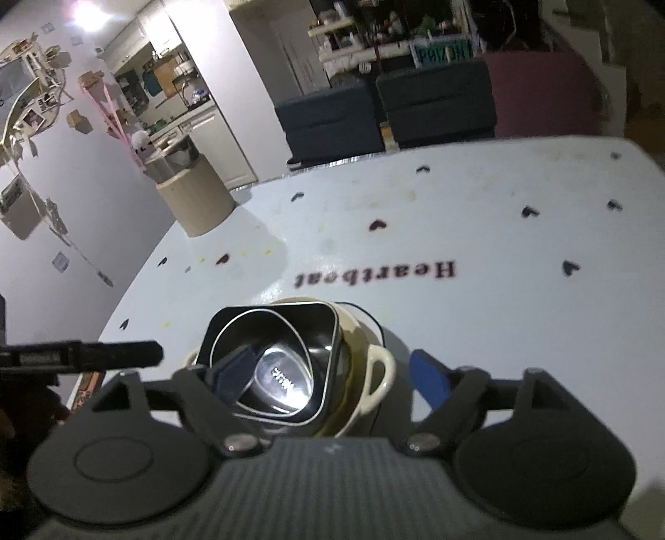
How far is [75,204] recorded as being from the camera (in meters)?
0.78

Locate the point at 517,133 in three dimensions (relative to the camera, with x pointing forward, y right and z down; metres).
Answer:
(1.366, 1.058, -0.850)

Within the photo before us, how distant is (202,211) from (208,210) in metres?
0.01

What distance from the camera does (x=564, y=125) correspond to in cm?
122.9

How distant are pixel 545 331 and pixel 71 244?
1.24 m

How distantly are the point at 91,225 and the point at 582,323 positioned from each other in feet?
4.29

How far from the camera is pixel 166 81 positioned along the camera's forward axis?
2.12m

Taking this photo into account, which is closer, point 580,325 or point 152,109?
point 580,325

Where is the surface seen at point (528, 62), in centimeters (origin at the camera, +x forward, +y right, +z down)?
(105.8, 104.1, -117.2)

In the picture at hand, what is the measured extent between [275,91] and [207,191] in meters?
1.61

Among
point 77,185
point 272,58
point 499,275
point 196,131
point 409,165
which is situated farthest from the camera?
point 196,131

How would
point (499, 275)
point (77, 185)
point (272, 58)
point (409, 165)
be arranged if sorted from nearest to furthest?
point (499, 275)
point (409, 165)
point (77, 185)
point (272, 58)

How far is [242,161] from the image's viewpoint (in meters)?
2.22

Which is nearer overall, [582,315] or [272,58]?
[582,315]

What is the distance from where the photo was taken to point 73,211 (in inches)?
30.42

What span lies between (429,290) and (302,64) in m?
2.30

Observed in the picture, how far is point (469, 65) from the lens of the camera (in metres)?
0.68

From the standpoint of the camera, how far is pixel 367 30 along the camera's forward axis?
1.43 m

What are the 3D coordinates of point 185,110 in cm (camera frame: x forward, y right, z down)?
(229.9, -134.8, -160.1)

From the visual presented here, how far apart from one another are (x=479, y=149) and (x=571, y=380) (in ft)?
1.60

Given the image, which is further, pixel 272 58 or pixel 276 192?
pixel 272 58

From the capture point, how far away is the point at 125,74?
6.395 ft

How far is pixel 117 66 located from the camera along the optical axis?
169.6cm
